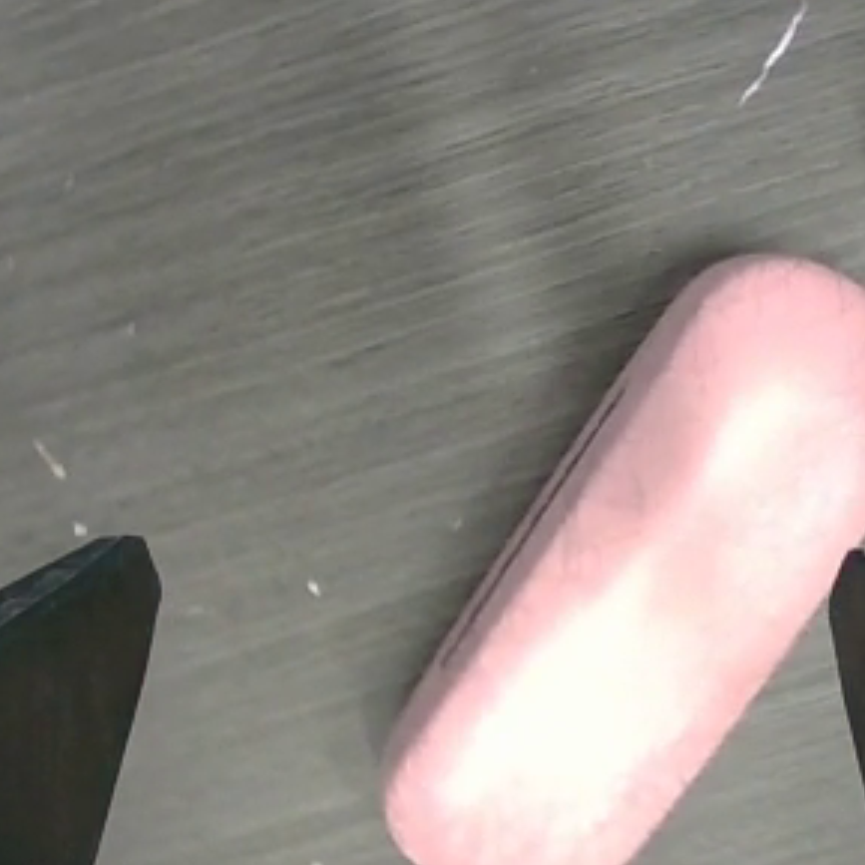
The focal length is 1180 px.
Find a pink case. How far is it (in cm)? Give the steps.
Pixel: (668, 564)
Endpoints: (535, 506), (774, 670)
Size in pixels = sqrt((774 - 535)**2 + (670 - 506)**2) = 290 px
Actual size ~ 6.2 cm
Depth = focal length * actual size / size in pixels = 1180 * 6.2 / 290 = 25.2 cm
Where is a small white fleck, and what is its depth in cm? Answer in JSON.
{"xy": [788, 37], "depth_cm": 25.7}
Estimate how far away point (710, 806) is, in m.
0.29
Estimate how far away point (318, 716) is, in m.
0.28
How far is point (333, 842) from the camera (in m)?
0.29
